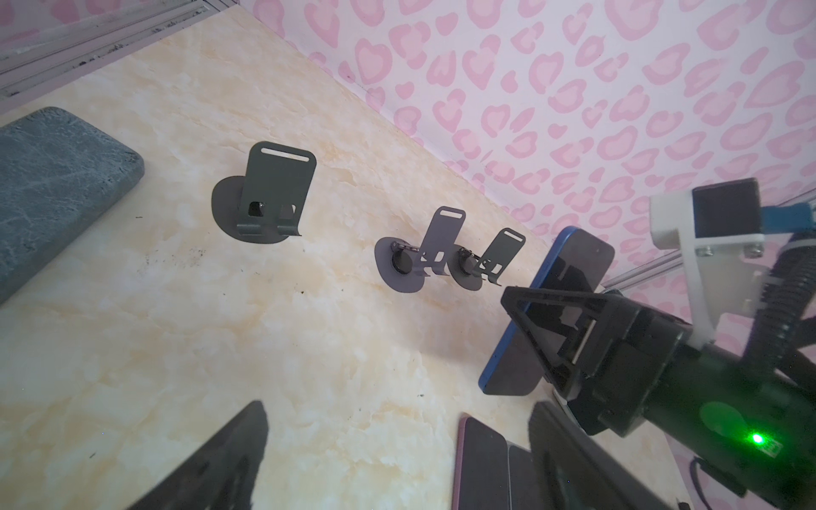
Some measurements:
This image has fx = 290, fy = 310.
Input: In photo terms, if a rope tied to the grey block at pixel x=69, y=171 is pulled leftwards, does the grey block at pixel x=69, y=171 move toward the centre or away from the centre?
Options: away from the centre | toward the centre
Output: away from the centre
Input: Turning the photo upside down by flipping it top to bottom, on which side would the grey block at pixel x=69, y=171 appear, left or right?
Options: right | left
Output: left
